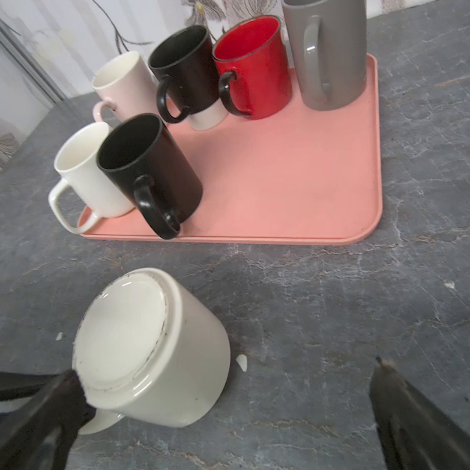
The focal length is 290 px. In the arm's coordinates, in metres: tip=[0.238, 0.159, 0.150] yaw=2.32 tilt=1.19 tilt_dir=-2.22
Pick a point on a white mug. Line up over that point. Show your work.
White mug: pixel (150, 357)
Spot straight below the gripper: (307, 431)
Offset right in the picture ≈ -0.063 m
Offset up in the picture ≈ 0.027 m
Picture right, in the arm's axes = (cos(yaw), sin(yaw)) = (cos(2.32), sin(2.32)) = (-0.681, 0.732)
Picture up, in the arm's axes = (-sin(yaw), cos(yaw)) = (-0.732, -0.681)
Move = offset right × picture right + offset up × picture up = -0.063 × (-0.681, 0.732) + 0.027 × (-0.732, -0.681) = (0.023, -0.065) m
Target = tip + move = (0.238, 0.159) + (0.023, -0.065) = (0.261, 0.094) m
Distance to move = √(0.023² + (-0.065)²) = 0.069 m
Lined up before moving (within 0.02 m)? 0.069 ≥ 0.02, so no
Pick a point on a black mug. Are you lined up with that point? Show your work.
Black mug: pixel (142, 160)
Spot straight below the gripper: (307, 431)
Offset right in the picture ≈ -0.100 m
Offset up in the picture ≈ 0.199 m
Picture right, in the arm's axes = (cos(yaw), sin(yaw)) = (cos(2.32), sin(2.32)) = (-0.681, 0.732)
Picture up, in the arm's axes = (-sin(yaw), cos(yaw)) = (-0.732, -0.681)
Move = offset right × picture right + offset up × picture up = -0.100 × (-0.681, 0.732) + 0.199 × (-0.732, -0.681) = (-0.078, -0.209) m
Target = tip + move = (0.238, 0.159) + (-0.078, -0.209) = (0.160, -0.050) m
Distance to move = √((-0.078)² + (-0.209)²) = 0.223 m
Lined up (within 0.02 m)? 0.223 ≥ 0.02, so no
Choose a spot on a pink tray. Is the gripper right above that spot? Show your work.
Pink tray: pixel (287, 170)
Spot straight below the gripper: (307, 431)
Offset right in the picture ≈ 0.023 m (measured in the arm's xy plane; from this camera angle, the point appears left of the landing spot)
Offset up in the picture ≈ 0.224 m
Picture right, in the arm's axes = (cos(yaw), sin(yaw)) = (cos(2.32), sin(2.32)) = (-0.681, 0.732)
Picture up, in the arm's axes = (-sin(yaw), cos(yaw)) = (-0.732, -0.681)
Move = offset right × picture right + offset up × picture up = 0.023 × (-0.681, 0.732) + 0.224 × (-0.732, -0.681) = (-0.180, -0.136) m
Target = tip + move = (0.238, 0.159) + (-0.180, -0.136) = (0.058, 0.023) m
Distance to move = √((-0.180)² + (-0.136)²) = 0.226 m
Lined up (within 0.02 m)? 0.226 ≥ 0.02, so no
